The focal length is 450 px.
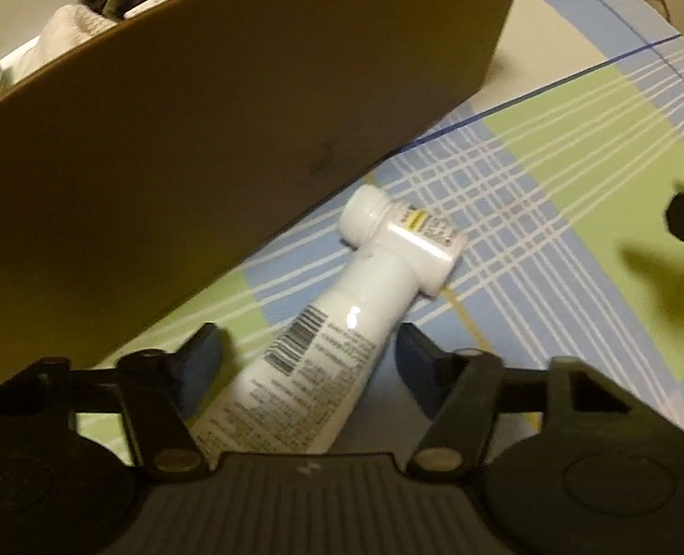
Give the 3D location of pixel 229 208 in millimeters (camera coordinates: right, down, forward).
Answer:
(-37, -23, 144)

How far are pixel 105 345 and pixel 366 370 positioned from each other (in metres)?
0.098

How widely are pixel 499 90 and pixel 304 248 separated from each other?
0.151m

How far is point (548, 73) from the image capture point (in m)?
0.242

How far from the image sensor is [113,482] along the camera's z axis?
0.174ft

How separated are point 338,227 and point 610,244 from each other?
13.8cm

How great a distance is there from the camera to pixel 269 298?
17.7 cm

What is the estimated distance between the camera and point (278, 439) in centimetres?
14.4

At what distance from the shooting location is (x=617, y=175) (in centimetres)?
21.3

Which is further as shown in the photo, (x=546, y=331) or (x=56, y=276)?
(x=546, y=331)

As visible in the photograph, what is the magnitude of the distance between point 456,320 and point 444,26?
11.6 centimetres

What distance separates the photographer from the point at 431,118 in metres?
0.209

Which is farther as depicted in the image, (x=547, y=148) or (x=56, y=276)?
(x=547, y=148)

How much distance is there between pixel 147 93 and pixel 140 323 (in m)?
0.101

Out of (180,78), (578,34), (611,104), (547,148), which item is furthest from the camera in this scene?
(578,34)

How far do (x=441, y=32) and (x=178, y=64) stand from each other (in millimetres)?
111

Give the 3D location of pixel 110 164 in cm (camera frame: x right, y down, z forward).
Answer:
(-5.4, -2.5, 9.1)

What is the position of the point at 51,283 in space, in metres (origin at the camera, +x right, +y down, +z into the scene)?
(-0.080, 0.004, 0.105)

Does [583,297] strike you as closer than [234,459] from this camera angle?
No

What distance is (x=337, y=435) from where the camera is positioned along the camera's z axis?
0.483 feet

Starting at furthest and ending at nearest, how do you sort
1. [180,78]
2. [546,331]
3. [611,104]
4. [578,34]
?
[578,34]
[611,104]
[546,331]
[180,78]

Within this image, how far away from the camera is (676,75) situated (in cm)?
26.2

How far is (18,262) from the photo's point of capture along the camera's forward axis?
0.294 ft
